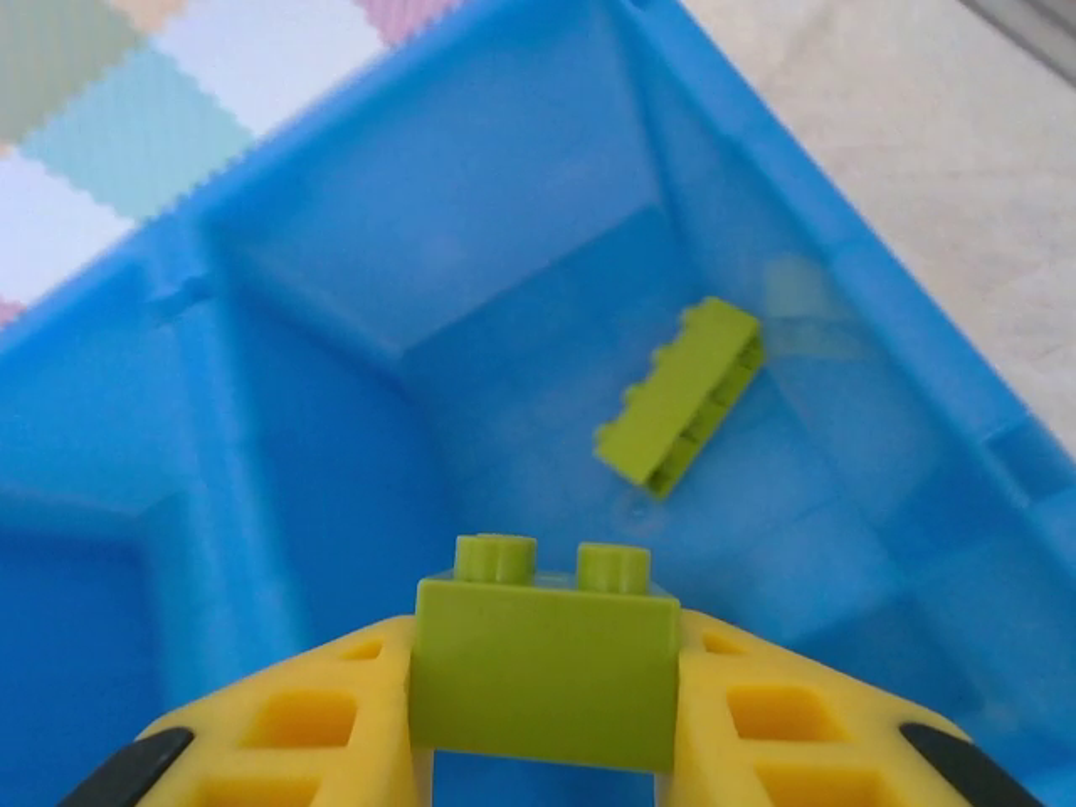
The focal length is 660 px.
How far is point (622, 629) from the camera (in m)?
0.08
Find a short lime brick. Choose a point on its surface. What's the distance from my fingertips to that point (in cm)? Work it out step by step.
Where the fingertips would meet: pixel (540, 654), depth ≈ 9.3 cm
Short lime brick: pixel (547, 656), depth ≈ 7.7 cm
Forward = object depth - fingertip depth = 7.7 - 9.3 = -1.6 cm
Right of the fingertips ≈ 0.1 cm
Down from the fingertips ≈ -0.6 cm
Straight-line distance = sqrt(forward^2 + right^2 + down^2) = sqrt((-1.6)^2 + 0.1^2 + (-0.6)^2) = 1.7 cm
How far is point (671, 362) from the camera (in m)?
0.21
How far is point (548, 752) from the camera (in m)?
0.07
